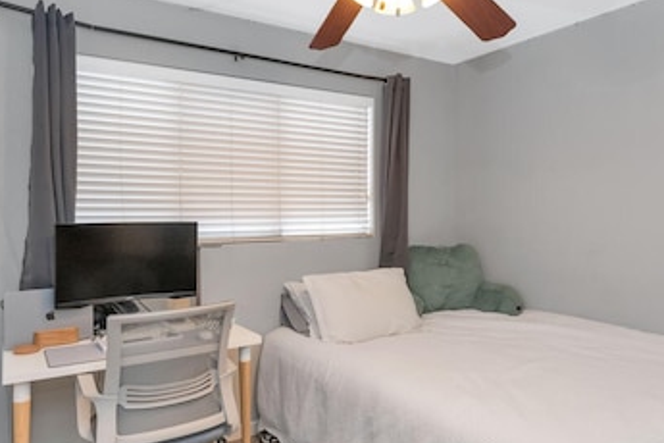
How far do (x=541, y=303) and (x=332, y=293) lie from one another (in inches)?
56.8

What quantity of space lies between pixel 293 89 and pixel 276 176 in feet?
1.82

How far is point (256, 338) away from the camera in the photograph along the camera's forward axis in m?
2.41

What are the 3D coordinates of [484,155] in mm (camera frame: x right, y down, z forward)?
(1120, -488, 3672)

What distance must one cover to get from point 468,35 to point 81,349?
2816mm

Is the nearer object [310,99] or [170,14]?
[170,14]

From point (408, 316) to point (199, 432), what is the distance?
4.56 ft

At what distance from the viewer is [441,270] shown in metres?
3.43

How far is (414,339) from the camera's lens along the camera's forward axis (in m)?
2.69

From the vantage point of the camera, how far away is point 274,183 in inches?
124

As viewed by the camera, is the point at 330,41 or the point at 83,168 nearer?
the point at 330,41

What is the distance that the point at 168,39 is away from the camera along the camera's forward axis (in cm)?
272

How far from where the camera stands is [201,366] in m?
1.98

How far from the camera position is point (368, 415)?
7.02 feet

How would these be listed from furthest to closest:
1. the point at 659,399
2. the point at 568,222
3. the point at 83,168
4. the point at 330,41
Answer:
the point at 568,222 → the point at 83,168 → the point at 330,41 → the point at 659,399

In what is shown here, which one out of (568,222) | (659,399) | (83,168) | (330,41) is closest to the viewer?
(659,399)

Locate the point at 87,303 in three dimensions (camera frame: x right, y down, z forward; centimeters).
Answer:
(-110, 37, 231)

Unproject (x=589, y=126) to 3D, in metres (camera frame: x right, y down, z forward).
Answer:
(1.55, -0.57, 2.99)

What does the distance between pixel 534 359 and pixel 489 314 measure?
33.5 inches

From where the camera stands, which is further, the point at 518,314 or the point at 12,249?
the point at 518,314

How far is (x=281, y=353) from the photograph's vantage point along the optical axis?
281 centimetres

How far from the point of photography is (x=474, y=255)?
3568 mm

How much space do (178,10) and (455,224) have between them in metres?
2.41
